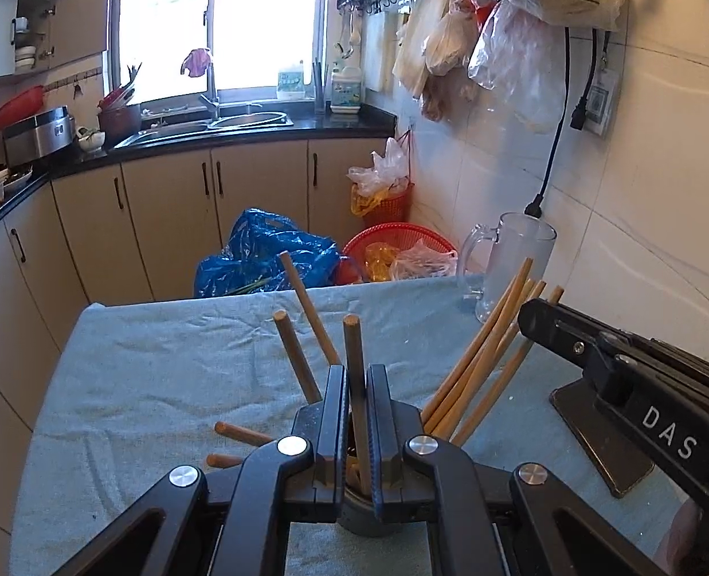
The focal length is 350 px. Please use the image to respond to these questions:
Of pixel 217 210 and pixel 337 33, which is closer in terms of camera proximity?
pixel 217 210

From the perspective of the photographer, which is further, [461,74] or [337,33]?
[337,33]

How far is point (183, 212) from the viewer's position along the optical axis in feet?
4.093

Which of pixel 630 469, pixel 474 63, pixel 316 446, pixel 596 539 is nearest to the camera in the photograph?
pixel 596 539

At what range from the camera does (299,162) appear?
4.182ft

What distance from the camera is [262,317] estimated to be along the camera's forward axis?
0.461 m

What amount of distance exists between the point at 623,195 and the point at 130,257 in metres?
1.621

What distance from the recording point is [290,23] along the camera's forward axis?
1430 mm

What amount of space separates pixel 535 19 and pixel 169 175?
125.2cm

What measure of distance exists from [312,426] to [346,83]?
68.22 inches

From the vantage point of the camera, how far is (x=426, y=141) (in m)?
1.066

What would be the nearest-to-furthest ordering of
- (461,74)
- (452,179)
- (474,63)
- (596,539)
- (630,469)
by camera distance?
(596,539), (630,469), (474,63), (461,74), (452,179)

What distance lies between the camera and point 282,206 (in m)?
1.352

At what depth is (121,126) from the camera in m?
1.226

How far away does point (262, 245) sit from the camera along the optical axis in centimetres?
82.0

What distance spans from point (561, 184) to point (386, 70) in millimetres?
1004

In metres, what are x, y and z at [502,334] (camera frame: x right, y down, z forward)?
(0.093, 0.030, 0.207)

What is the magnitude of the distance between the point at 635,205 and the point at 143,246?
157.2cm

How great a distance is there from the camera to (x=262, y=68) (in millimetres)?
1535

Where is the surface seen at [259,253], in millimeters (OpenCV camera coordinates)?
(-229, -83, 827)

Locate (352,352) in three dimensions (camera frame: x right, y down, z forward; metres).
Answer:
(-0.001, 0.022, 0.119)

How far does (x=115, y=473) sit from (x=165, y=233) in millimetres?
1219

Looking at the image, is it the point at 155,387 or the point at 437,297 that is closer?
the point at 155,387
